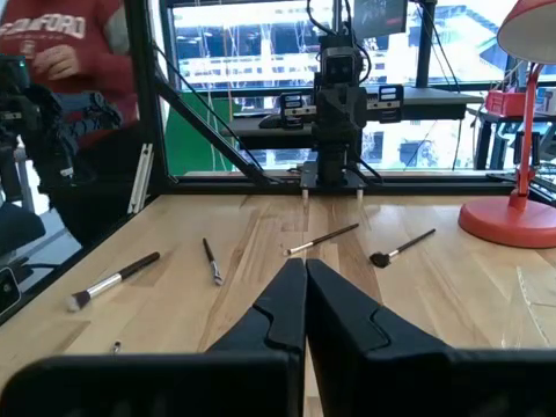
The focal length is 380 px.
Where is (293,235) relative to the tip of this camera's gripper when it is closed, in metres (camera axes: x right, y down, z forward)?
(0.015, 0.023, 0.471)

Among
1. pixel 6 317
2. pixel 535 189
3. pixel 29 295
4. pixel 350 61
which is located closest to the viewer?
pixel 6 317

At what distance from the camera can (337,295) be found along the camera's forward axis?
8.1cm

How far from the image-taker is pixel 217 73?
11.589ft

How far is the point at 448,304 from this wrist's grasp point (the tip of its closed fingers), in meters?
0.355

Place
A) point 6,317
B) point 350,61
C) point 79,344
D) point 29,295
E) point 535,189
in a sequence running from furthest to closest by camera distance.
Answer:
1. point 535,189
2. point 350,61
3. point 29,295
4. point 6,317
5. point 79,344

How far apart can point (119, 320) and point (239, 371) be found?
409mm

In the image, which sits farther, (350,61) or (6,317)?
(350,61)

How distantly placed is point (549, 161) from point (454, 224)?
2.958 metres

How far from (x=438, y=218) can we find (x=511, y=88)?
2.155 metres

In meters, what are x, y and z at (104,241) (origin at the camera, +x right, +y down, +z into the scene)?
(-0.269, 0.051, 0.579)

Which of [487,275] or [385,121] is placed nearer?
[487,275]

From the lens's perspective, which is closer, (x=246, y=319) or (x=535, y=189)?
(x=246, y=319)

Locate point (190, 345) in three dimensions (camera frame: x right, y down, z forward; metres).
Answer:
(-0.083, 0.131, 0.356)

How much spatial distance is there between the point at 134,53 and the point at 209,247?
1.339ft

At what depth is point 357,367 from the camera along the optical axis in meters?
0.062

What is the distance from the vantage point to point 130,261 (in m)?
0.516

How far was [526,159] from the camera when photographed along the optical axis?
21.99 inches

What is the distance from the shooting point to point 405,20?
1.088m

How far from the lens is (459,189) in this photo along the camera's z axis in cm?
72.9

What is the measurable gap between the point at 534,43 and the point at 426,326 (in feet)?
0.996

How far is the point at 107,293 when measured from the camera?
443 mm

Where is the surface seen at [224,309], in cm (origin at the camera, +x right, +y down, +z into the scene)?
(-5.9, 11.0, 40.8)

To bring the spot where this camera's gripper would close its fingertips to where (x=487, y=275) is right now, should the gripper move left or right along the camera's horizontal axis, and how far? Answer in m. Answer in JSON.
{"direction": "right", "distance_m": 0.245}

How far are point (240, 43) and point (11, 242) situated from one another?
8.859 feet

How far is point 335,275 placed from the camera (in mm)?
94

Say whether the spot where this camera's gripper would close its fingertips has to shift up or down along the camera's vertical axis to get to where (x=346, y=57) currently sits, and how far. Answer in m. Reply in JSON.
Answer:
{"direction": "up", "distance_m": 0.243}
